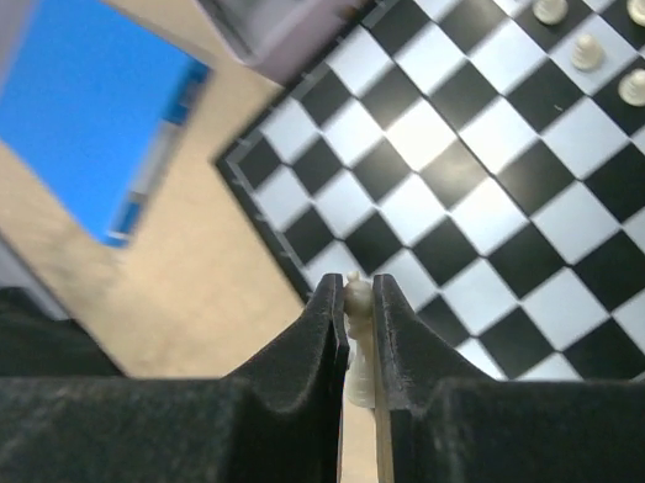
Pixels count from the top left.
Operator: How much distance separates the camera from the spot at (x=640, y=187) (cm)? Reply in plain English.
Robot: Close to 25.5 centimeters.
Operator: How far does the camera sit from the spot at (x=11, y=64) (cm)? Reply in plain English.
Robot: Looks like 51.1 centimeters.
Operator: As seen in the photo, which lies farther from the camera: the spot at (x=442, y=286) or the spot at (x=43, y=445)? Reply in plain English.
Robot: The spot at (x=442, y=286) is the farther one.
